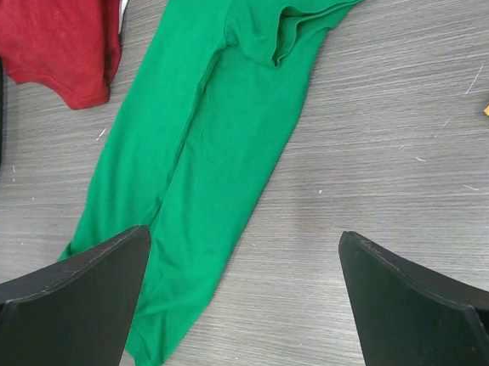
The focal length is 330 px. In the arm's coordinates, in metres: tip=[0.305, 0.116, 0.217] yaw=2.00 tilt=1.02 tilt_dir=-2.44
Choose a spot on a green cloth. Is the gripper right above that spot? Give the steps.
Green cloth: at (207, 120)
Spot straight below the gripper: (326, 230)
Error right in the picture ≈ -0.133 m
Error up in the picture ≈ 0.126 m
Picture right, in the arm's axes = (cos(yaw), sin(yaw)) = (cos(2.00), sin(2.00)) = (-0.416, 0.909)
Picture up, in the arm's axes = (-sin(yaw), cos(yaw)) = (-0.909, -0.416)
Move = error right * picture right + error up * picture up = -0.133 * (-0.416, 0.909) + 0.126 * (-0.909, -0.416) = (-0.059, -0.173) m
Target = tip + move = (0.305, 0.116) + (-0.059, -0.173) = (0.246, -0.057) m
Distance to move = sqrt((-0.059)^2 + (-0.173)^2) = 0.183 m
Lined up (within 0.02 m)? 0.183 >= 0.02, so no
